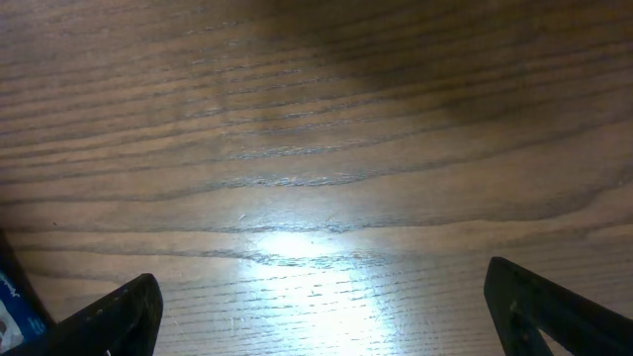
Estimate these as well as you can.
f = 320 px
Query: Which way in the onboard image, up or down, gets the tool pointing at the blue snack packet? Format: JSON
Result: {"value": "down"}
Query: Align with the blue snack packet: left or right? Format: JSON
Result: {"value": "left"}
Query: With 10 centimeters more along my pointing direction, would I still be short of the blue snack packet? Format: JSON
Result: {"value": false}
